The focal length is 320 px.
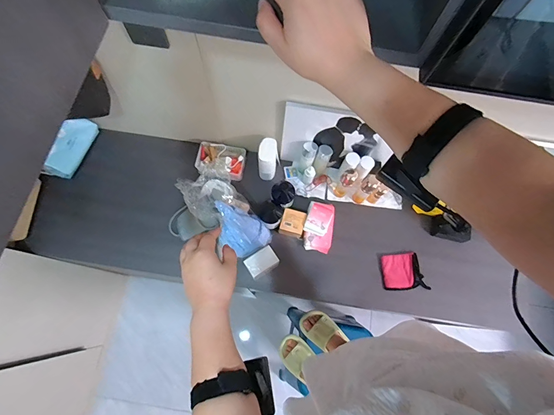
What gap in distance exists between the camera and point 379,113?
0.982 ft

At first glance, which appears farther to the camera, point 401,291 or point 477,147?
point 401,291

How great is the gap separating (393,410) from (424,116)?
26.5cm

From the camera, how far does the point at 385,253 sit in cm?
113.9

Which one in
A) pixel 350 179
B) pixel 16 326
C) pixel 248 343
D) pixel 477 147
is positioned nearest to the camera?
pixel 477 147

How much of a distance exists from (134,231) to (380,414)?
0.955m

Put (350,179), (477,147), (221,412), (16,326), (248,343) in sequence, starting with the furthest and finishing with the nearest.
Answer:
(248,343), (16,326), (350,179), (221,412), (477,147)

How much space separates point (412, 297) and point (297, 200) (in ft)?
1.674

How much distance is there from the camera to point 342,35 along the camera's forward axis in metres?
0.308

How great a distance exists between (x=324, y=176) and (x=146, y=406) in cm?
150.4

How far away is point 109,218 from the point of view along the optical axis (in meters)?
1.029

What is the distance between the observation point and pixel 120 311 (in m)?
1.693

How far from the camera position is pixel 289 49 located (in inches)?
12.47

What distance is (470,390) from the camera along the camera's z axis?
0.274 m

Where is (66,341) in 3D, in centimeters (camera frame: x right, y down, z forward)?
(-95.9, 61.1, 147.4)

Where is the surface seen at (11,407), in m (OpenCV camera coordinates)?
(-1.078, 0.814, 1.313)

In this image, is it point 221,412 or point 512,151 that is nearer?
point 512,151

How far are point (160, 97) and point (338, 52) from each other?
800 millimetres

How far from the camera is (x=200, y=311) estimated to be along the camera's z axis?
0.427m

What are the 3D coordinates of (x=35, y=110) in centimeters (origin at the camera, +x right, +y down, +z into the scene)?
(-20.6, -8.3, 27.7)

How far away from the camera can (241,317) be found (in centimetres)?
176.0

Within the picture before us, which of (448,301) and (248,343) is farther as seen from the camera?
(248,343)

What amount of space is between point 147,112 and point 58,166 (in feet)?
1.131
